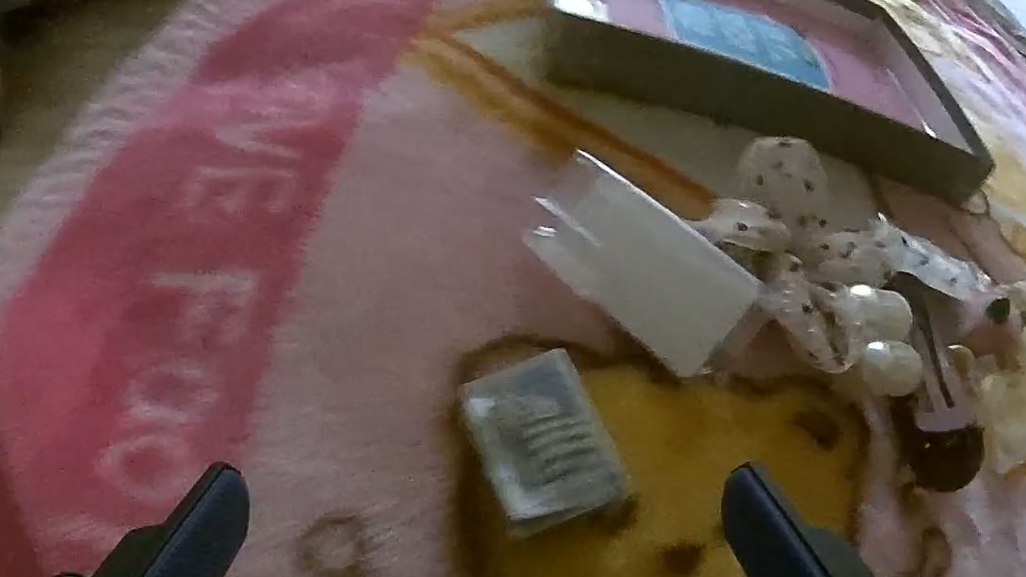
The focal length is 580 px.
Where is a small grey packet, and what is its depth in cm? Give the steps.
Pixel: (542, 443)
Edges: (509, 365), (575, 519)
Size in pixels = √((575 − 509)² + (519 − 365)²) = 168 px
Real size ≈ 4.6 cm
Distance = focal length × real size / size in pixels = 580 × 4.6 / 168 = 15.9 cm
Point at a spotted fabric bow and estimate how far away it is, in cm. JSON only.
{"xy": [793, 224], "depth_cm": 21.0}
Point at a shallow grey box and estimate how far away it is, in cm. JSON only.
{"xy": [756, 85], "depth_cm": 25.7}
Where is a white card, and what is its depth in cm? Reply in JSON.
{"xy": [649, 278], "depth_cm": 18.5}
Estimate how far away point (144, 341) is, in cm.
18.1
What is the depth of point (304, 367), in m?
0.181
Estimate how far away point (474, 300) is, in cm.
20.0
